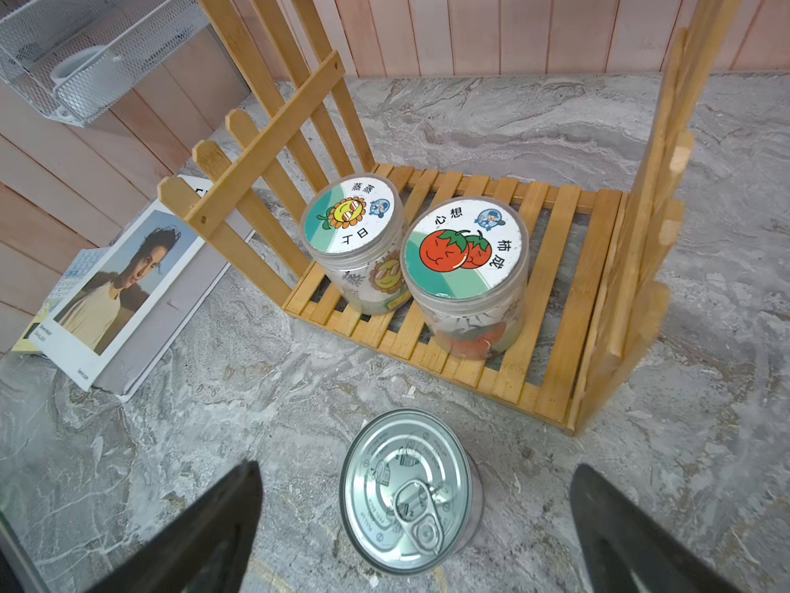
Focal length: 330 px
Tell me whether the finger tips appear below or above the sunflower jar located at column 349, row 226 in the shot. below
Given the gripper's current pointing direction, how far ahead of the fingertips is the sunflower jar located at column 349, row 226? around 183mm
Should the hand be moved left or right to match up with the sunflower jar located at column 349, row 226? left
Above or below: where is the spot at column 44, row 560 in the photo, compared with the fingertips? below
